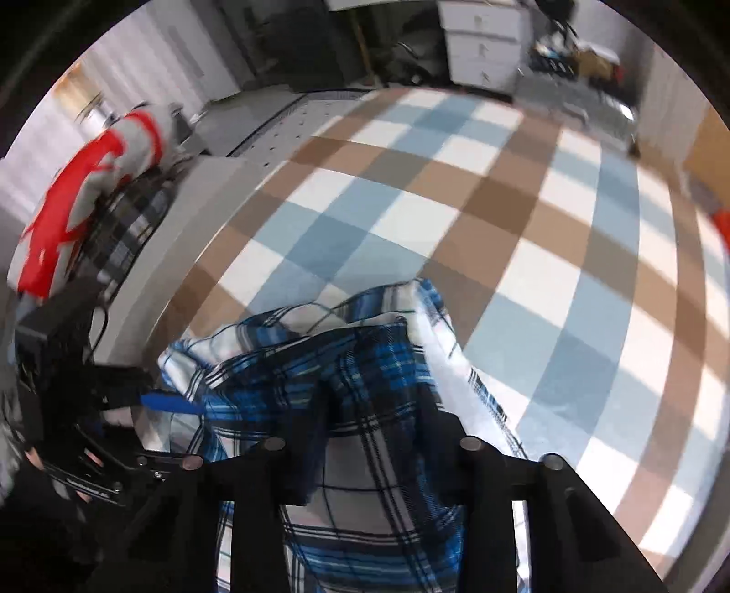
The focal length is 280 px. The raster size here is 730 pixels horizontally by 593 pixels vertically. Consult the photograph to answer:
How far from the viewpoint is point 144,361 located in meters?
0.268

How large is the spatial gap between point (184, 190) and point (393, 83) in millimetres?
1437

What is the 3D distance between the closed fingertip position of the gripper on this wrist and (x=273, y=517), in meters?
0.085

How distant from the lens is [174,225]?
0.973 ft

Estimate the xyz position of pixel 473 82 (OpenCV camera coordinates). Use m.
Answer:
(0.458, -1.056, 0.889)

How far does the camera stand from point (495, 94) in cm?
88.6

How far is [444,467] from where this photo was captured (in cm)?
7.2

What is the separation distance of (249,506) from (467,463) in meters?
0.060

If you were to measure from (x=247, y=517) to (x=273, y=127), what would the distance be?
1.783 m

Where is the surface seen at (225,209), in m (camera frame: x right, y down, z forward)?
(-0.191, -0.136, 0.310)

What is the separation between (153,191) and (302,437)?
384mm

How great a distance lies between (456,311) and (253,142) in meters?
1.632

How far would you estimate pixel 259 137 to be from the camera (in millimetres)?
1291

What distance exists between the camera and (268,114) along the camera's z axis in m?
1.393

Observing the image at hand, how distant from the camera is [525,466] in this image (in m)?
0.068

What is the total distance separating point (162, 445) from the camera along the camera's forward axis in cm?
22.6

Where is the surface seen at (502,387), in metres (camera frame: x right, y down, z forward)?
(0.093, 0.053, 0.182)

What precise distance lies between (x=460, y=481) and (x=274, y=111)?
2012 mm

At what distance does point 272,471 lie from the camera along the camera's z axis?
0.216 feet
